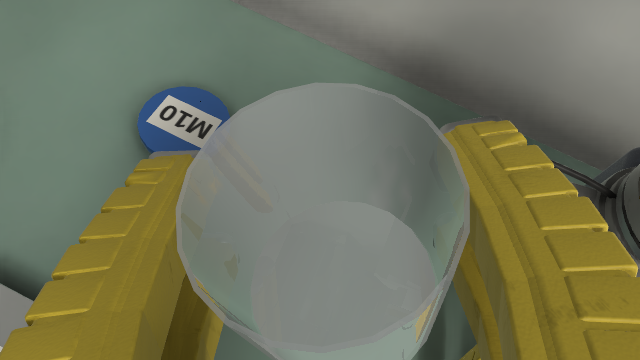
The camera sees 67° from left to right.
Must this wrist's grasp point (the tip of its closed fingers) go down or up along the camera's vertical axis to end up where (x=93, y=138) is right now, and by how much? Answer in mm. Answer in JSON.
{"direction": "up", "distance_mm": 40}

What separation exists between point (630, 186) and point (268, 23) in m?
0.346

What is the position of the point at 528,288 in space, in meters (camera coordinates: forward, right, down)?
(0.081, 0.035, 0.018)

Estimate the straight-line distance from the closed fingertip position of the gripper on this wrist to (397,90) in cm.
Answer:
31.7

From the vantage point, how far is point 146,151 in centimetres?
37.1

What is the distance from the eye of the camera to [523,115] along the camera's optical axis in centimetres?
46.5

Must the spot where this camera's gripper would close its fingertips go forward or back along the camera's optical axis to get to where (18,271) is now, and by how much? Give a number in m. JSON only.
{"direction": "forward", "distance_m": 0.168}

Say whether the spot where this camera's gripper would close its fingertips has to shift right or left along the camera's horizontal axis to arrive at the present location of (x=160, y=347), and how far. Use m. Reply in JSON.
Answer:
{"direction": "left", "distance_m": 0.034}

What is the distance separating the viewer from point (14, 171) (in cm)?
34.7

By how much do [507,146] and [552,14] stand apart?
313 millimetres

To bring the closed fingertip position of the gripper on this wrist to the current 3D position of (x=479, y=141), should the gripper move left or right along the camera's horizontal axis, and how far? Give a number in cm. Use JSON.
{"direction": "right", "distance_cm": 3.8}

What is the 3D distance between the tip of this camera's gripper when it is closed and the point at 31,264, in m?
0.260

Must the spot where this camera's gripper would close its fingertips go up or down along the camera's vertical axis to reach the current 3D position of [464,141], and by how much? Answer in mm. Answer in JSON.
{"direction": "up", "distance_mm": 18}

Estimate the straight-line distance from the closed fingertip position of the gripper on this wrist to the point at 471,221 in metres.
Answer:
0.050

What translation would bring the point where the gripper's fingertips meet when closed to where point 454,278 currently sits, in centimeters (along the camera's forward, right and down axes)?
(-0.8, 3.6, 2.0)

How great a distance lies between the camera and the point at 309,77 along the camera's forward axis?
43.3 centimetres

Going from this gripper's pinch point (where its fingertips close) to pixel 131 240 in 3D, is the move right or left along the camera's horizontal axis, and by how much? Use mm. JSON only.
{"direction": "left", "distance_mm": 44}

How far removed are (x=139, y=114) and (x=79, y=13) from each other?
0.433 feet

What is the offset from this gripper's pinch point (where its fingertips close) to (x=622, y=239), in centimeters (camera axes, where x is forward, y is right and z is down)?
(5.3, 12.1, 1.6)

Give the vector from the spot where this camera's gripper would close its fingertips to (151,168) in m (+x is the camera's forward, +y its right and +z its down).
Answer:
(-0.014, -0.049, -0.011)
